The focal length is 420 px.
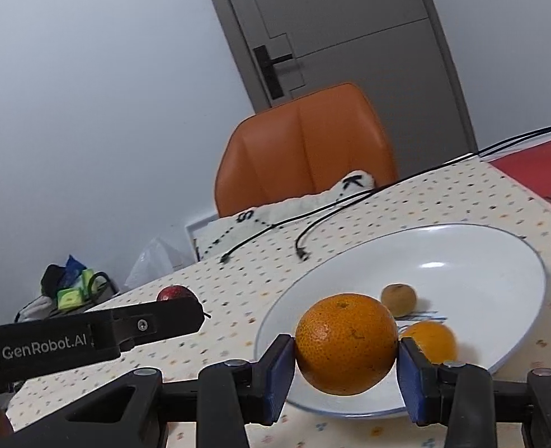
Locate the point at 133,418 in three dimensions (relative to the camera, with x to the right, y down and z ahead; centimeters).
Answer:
(-2.9, 3.7, 7.2)

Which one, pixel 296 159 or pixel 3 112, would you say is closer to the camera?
pixel 296 159

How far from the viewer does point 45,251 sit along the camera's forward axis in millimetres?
2003

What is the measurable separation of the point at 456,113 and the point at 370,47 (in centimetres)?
48.7

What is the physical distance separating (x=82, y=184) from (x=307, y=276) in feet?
6.01

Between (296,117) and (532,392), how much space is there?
100.5 cm

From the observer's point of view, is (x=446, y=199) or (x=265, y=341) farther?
(x=446, y=199)

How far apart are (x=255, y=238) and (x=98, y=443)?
1.917 ft

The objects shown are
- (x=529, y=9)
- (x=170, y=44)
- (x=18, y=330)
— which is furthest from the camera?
(x=170, y=44)

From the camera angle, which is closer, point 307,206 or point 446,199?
point 446,199

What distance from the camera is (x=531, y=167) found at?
1.507 feet

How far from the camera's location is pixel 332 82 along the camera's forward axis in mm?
1696

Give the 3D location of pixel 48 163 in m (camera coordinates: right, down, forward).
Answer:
(-1.145, -0.304, 1.860)

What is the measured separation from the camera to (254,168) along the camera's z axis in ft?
3.49

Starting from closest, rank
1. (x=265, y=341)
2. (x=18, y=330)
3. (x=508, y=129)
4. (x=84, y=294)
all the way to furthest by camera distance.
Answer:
1. (x=18, y=330)
2. (x=265, y=341)
3. (x=508, y=129)
4. (x=84, y=294)

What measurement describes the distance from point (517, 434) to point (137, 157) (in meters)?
1.88

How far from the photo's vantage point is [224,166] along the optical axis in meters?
1.07

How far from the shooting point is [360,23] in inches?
63.25

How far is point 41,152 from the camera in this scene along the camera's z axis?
184.3cm

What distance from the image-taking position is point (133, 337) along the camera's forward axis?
15.9cm

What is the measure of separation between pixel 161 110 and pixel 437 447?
180.4 centimetres

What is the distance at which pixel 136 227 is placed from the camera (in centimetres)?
194.3

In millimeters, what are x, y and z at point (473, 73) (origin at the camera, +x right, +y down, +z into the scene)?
(770, -618, 1468)
